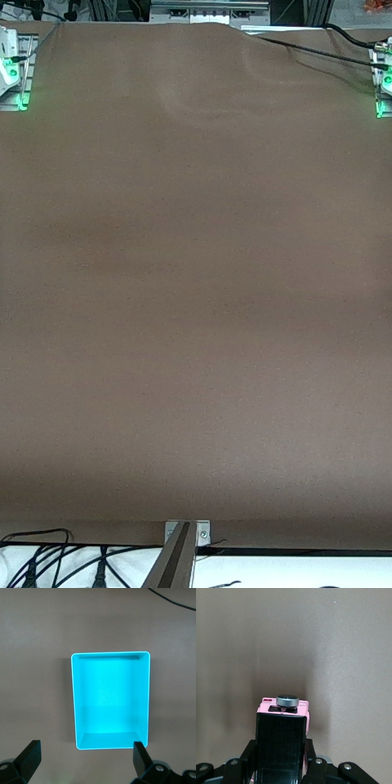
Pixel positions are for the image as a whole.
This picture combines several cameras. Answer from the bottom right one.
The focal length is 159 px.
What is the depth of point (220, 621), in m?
0.172
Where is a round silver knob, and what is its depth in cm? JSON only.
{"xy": [288, 701], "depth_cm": 13.7}
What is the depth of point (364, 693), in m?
0.170
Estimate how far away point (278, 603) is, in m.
0.166
